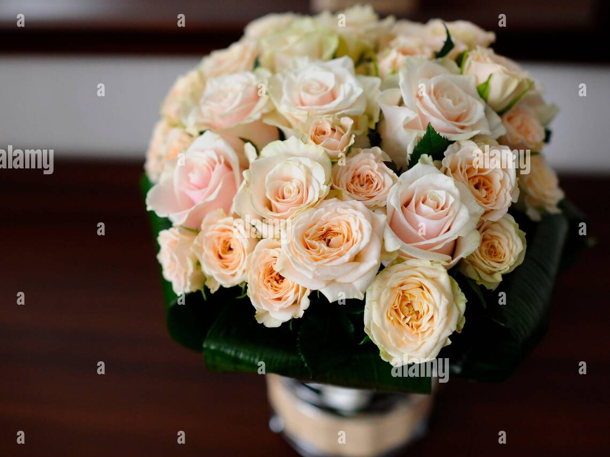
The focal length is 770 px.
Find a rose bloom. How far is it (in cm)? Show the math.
Location: (433, 108)
Edges: (382, 113), (488, 107)
Apparent size = √((488 − 382)² + (113 − 107)²) = 106 px
True size ≈ 6.4 cm
Distance from the camera = focal length × true size / apparent size = 770 × 6.4 / 106 = 46.5 cm
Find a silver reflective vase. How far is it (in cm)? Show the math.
Location: (345, 419)
Edges: (273, 412), (426, 427)
Apparent size = √((426 − 273)² + (427 − 412)²) = 154 px
True size ≈ 11.6 cm
Distance from the camera = focal length × true size / apparent size = 770 × 11.6 / 154 = 58.0 cm
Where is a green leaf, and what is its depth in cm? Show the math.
Location: (429, 146)
Edges: (408, 164), (442, 136)
Apparent size = √((442 − 408)² + (164 − 136)²) = 44 px
True size ≈ 2.6 cm
Distance from the camera = focal length × true size / apparent size = 770 × 2.6 / 44 = 45.5 cm
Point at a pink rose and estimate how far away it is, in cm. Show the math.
Location: (197, 183)
Edges: (164, 217), (231, 148)
Apparent size = √((231 − 164)² + (217 − 148)²) = 96 px
True size ≈ 6.0 cm
Distance from the camera = focal length × true size / apparent size = 770 × 6.0 / 96 = 48.1 cm
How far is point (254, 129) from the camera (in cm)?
50.3
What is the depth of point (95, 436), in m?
0.60
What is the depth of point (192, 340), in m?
0.55
